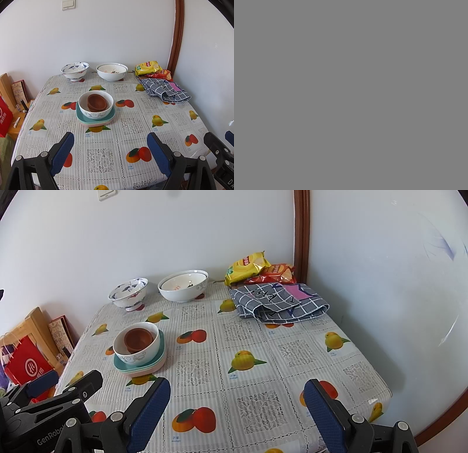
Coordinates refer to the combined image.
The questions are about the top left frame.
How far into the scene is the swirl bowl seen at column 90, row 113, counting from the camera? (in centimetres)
30.0 centimetres.

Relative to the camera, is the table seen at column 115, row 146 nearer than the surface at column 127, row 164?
No.

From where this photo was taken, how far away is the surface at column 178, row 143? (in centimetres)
30.3 centimetres.

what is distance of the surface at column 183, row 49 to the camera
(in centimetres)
63.1 centimetres.

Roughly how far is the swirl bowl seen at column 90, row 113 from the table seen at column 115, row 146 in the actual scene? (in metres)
0.131 metres.

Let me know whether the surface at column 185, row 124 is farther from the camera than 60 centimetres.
No.

